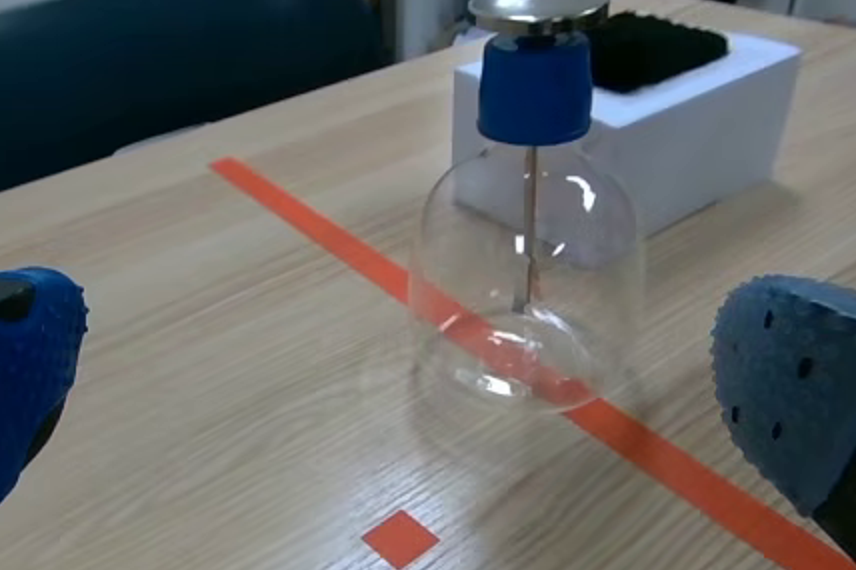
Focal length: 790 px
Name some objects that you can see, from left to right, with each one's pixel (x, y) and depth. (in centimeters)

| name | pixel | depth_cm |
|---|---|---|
| black sponge | [633, 51] | 41.0 |
| white foam box | [689, 143] | 40.0 |

